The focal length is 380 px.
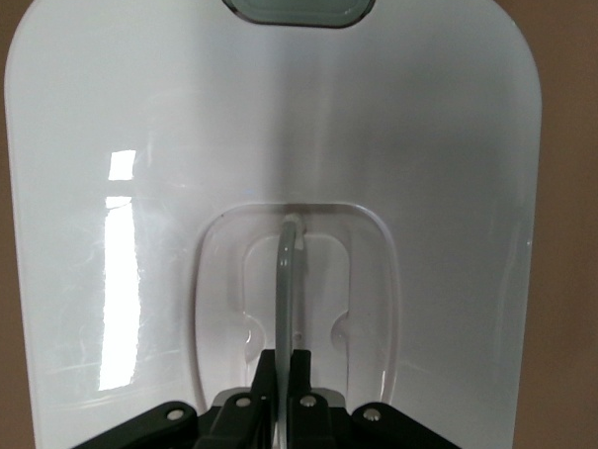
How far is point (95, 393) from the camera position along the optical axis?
0.17 m

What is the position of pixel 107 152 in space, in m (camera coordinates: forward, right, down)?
(0.152, -0.075, -0.028)

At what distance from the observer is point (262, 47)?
15.1 centimetres

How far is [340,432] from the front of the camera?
4.27 inches

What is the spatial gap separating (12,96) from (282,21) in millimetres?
110

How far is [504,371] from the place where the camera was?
0.19 m

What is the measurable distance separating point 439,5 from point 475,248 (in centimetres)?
10.7

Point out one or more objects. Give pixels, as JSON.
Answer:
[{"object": "clear handle", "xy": [286, 274]}]

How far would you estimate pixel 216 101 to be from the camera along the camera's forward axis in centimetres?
15.3

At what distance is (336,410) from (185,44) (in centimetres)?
14.3

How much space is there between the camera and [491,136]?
0.17 metres

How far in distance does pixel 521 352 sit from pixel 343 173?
0.13m

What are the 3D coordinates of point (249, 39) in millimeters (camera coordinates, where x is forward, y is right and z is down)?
(150, -19, -72)

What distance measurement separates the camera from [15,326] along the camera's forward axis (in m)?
0.17

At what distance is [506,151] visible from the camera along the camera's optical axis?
0.17m

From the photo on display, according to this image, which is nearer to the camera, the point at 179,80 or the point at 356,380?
the point at 179,80
